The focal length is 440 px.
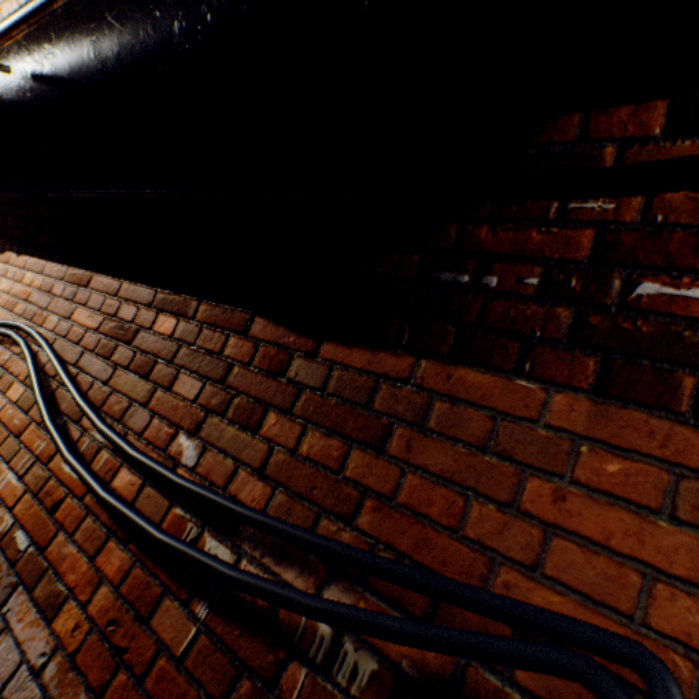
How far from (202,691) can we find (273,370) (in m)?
0.82

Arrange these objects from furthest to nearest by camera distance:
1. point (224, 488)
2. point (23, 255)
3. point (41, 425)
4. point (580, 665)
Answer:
point (23, 255) > point (41, 425) > point (224, 488) > point (580, 665)

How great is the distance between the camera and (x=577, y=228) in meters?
1.03

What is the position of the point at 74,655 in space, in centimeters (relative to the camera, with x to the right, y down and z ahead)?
(-74, 82, 114)

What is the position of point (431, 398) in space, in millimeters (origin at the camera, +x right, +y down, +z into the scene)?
(196, 120, 1110)

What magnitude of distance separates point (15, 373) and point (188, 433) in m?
1.36

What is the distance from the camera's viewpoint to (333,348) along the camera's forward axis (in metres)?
1.30

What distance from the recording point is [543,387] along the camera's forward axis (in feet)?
3.27

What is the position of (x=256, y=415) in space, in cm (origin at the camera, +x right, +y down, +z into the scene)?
(-29, 20, 134)

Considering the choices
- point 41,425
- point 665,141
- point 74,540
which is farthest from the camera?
point 41,425

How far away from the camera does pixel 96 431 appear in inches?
63.8

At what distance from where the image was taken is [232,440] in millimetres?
1336

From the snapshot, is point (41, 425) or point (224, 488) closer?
point (224, 488)

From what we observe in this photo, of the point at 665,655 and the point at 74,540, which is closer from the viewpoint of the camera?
the point at 665,655

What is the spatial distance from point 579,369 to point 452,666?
0.64m

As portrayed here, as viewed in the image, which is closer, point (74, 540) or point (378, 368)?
point (378, 368)

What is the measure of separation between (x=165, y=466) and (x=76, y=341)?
1.12 meters

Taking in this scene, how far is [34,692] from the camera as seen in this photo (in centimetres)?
112

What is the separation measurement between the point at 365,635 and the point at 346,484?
1.04 ft

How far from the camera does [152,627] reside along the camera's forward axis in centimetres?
111

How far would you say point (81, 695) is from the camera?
1.08 meters

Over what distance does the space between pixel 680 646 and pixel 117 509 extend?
4.29 feet

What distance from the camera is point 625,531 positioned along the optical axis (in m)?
0.85
